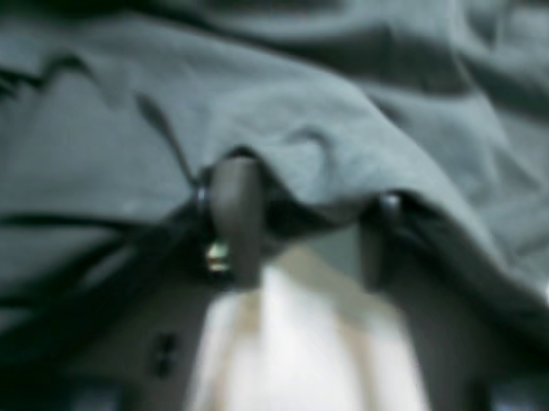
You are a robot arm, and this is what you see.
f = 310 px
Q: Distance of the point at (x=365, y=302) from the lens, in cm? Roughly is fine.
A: 15
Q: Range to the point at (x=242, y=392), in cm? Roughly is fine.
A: 15
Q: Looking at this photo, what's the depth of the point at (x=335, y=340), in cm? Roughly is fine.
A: 15
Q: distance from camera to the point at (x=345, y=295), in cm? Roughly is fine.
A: 15
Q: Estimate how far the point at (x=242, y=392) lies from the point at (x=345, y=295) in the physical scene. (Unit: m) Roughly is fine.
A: 0.07
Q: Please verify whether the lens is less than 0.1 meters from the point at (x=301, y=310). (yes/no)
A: No.
